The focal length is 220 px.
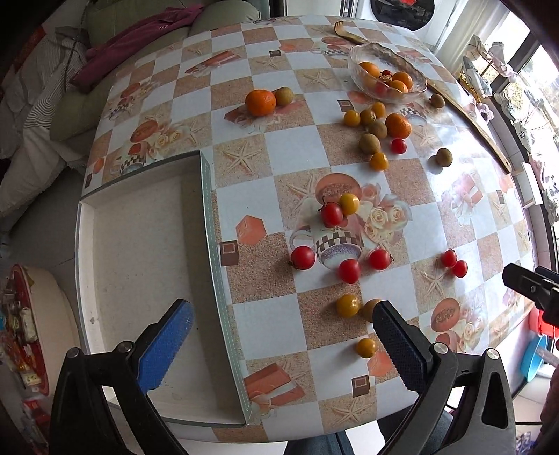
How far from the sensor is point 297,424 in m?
0.18

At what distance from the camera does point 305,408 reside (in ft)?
0.60

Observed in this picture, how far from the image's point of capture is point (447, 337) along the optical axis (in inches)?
7.42

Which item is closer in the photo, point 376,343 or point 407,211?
point 376,343

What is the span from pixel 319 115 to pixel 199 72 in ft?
0.76

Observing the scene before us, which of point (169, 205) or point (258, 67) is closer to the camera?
point (169, 205)

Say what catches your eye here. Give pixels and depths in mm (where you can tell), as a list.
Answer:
- maroon cloth (139, 38)
- long wooden back scratcher (464, 108)
- glass bowl (360, 75)
- white tray (139, 252): 218 mm

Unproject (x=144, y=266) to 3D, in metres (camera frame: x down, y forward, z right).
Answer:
(0.033, 0.215, -0.161)

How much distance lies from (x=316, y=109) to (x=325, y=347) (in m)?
0.29

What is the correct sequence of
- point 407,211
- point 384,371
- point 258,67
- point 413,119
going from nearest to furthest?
point 384,371
point 407,211
point 413,119
point 258,67

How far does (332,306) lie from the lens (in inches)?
8.16

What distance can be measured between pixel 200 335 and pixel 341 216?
0.19 metres

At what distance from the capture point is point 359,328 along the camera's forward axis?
201 mm

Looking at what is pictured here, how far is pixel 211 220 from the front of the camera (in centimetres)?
20.8

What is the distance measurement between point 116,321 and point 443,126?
0.56 meters

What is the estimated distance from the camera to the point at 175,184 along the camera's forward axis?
0.765 ft

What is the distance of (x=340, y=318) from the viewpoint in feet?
0.67

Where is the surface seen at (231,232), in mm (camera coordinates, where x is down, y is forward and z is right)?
(-6, 224, -52)
